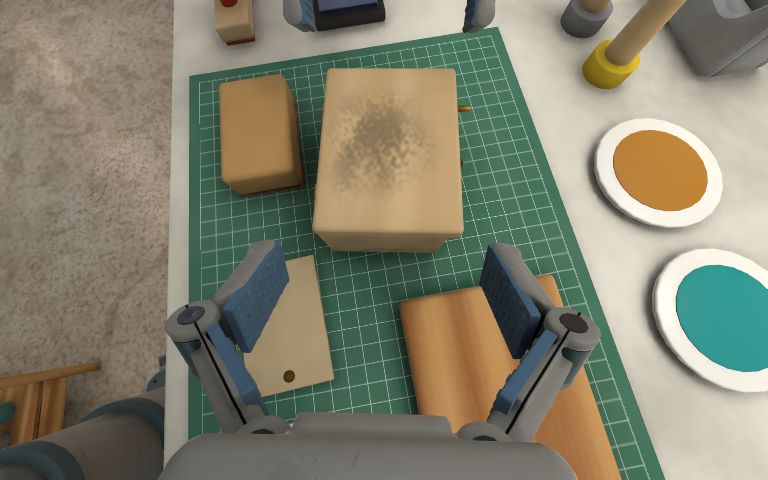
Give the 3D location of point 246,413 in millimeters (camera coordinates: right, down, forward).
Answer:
(-35, 45, 71)

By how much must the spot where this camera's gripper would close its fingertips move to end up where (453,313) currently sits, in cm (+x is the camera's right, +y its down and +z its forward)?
(4.7, 3.9, 5.0)

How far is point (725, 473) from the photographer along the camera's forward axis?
176 mm

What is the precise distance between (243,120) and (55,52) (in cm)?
212.3

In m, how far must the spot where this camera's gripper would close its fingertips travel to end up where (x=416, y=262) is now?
0.080

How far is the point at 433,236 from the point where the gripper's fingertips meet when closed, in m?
0.039

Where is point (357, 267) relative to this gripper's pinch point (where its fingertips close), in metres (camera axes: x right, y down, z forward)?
(-0.020, 0.010, 0.075)

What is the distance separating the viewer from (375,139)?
16.8cm

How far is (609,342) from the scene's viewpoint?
0.194m

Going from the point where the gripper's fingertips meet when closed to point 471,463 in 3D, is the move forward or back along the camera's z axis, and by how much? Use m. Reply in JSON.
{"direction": "back", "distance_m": 0.090}

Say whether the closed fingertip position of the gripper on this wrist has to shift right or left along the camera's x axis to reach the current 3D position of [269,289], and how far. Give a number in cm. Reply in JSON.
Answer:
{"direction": "left", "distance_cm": 4.9}

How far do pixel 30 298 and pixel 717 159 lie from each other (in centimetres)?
188.5

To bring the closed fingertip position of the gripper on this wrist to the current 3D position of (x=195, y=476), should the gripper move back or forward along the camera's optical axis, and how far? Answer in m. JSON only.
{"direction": "back", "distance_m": 0.092}

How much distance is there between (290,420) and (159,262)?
1.241 meters

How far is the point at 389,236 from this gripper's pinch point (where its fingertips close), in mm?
29

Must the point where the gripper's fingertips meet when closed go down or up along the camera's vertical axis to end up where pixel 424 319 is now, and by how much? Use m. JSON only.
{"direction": "down", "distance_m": 0.043}

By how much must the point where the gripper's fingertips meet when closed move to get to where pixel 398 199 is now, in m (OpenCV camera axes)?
(0.008, -0.034, 0.022)

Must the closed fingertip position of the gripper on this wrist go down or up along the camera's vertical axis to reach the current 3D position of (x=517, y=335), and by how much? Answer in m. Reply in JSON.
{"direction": "down", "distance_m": 0.024}

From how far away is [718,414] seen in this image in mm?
184

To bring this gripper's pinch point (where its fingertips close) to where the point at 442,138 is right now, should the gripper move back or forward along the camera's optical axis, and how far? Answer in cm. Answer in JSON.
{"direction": "forward", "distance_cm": 3.2}
